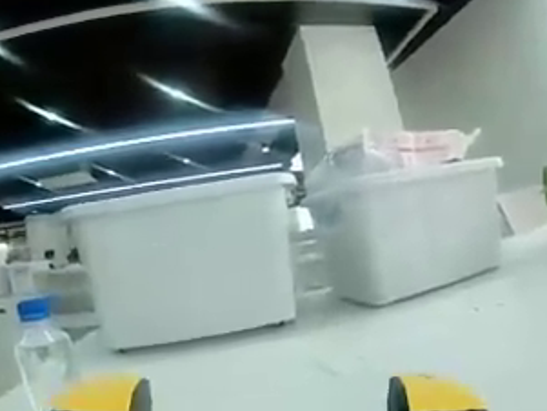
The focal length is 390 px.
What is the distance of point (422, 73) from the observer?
375.6 cm

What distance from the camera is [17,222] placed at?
476.8cm

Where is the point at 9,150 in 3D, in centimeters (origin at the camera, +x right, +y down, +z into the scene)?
(-337.5, -68.4, 404.5)

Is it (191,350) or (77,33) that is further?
(77,33)

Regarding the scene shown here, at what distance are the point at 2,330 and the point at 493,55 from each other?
167.57 inches

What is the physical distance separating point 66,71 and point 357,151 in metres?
3.47

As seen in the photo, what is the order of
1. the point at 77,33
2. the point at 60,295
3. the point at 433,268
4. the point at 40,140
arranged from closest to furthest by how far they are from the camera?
1. the point at 433,268
2. the point at 60,295
3. the point at 77,33
4. the point at 40,140

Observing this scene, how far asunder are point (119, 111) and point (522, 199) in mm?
4066

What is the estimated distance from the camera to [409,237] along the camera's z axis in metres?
0.68

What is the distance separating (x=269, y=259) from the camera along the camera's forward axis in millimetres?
673

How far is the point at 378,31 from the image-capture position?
3.48 meters

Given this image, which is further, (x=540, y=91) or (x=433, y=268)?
(x=540, y=91)

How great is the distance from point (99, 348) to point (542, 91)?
119.58 inches

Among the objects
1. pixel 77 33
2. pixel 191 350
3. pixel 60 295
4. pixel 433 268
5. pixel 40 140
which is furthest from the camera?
pixel 40 140

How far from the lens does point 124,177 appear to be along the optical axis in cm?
527.6

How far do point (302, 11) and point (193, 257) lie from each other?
2.96m

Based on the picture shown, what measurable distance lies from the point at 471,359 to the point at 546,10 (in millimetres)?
2877

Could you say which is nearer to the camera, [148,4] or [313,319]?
[313,319]

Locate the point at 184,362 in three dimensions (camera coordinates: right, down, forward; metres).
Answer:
(-0.134, 0.239, 0.538)

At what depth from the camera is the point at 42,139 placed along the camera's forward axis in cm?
418.4

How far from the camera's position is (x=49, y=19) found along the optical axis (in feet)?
7.24

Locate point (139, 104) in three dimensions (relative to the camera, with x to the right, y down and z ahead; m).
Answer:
(-1.518, -1.130, 4.045)

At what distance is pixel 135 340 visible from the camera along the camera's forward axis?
62.5cm
